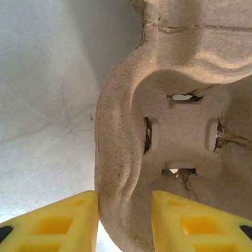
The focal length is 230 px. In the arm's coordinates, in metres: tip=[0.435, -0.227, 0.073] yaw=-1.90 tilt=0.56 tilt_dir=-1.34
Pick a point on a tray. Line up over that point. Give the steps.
Tray: pixel (190, 123)
Where the gripper would land: (125, 203)
Offset right in the picture ~ 0.062 m
Offset up in the picture ~ 0.022 m
Picture right, in the arm's axes = (cos(yaw), sin(yaw)) = (cos(-1.90), sin(-1.90)) = (-0.323, -0.946)
Picture up, in the arm's axes = (-sin(yaw), cos(yaw)) = (0.946, -0.323)
Move = offset right * picture right + offset up * picture up = 0.062 * (-0.323, -0.946) + 0.022 * (0.946, -0.323) = (0.001, -0.066) m
New position = tip + move = (0.435, -0.227) + (0.001, -0.066) = (0.436, -0.293) m
Distance to move = sqrt(0.001**2 + (-0.066)**2) = 0.066 m
Lined up before the move (within 0.02 m)? 0.066 >= 0.02, so no
